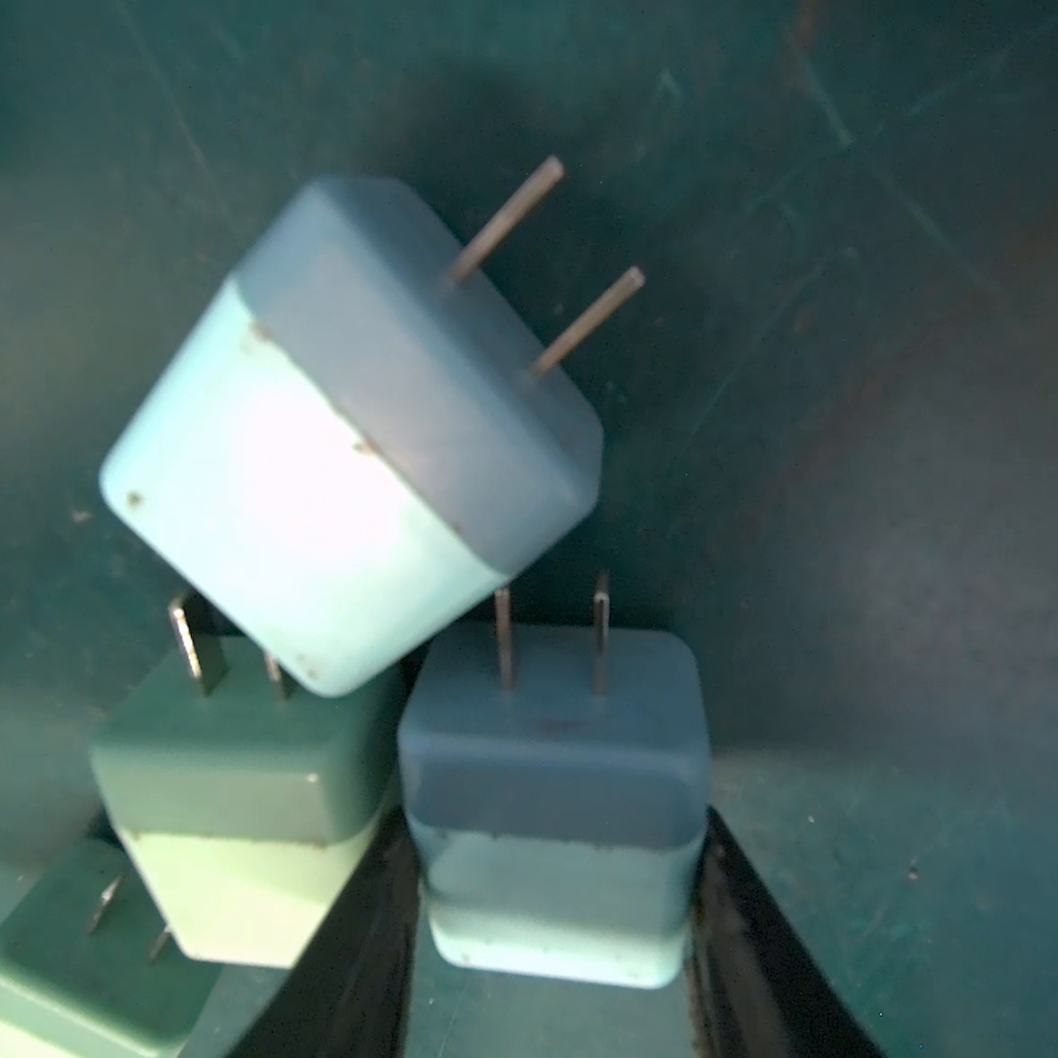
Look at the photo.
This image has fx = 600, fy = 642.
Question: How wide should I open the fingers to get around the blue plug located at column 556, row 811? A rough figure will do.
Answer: 4 cm

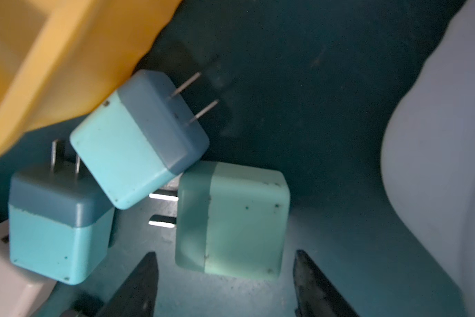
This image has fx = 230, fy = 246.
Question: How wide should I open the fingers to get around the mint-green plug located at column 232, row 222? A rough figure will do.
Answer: 4 cm

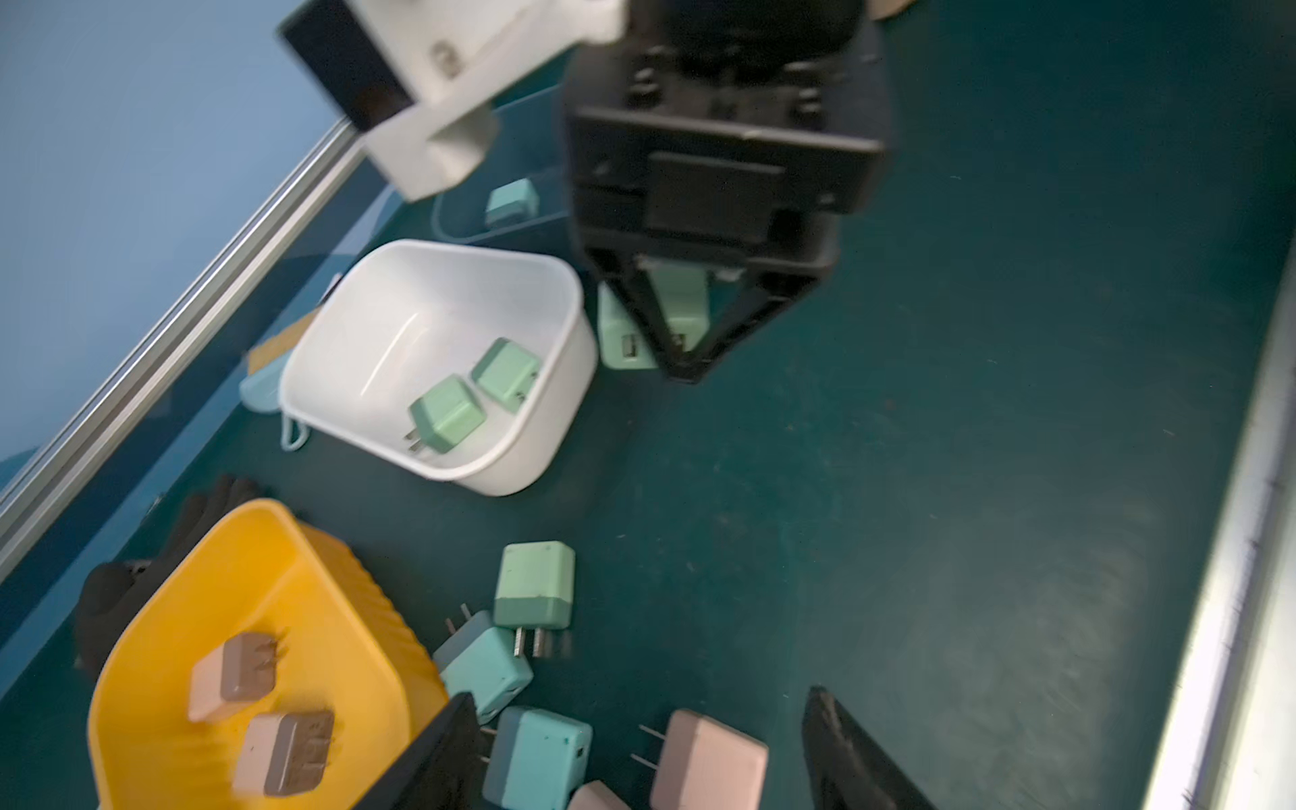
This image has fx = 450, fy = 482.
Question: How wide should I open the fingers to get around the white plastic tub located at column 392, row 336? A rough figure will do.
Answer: 16 cm

